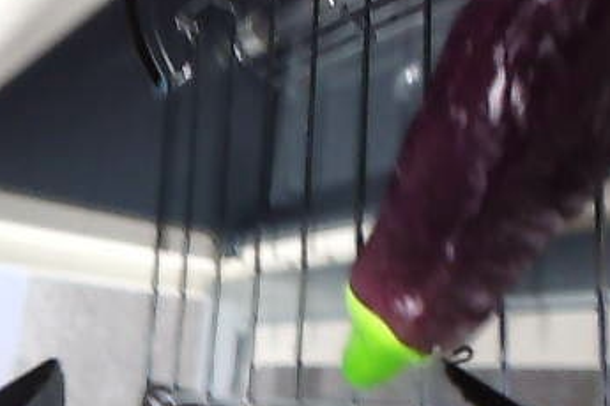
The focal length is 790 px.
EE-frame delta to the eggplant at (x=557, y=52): 0.053 meters to the right / 0.050 meters up / 0.024 meters forward.
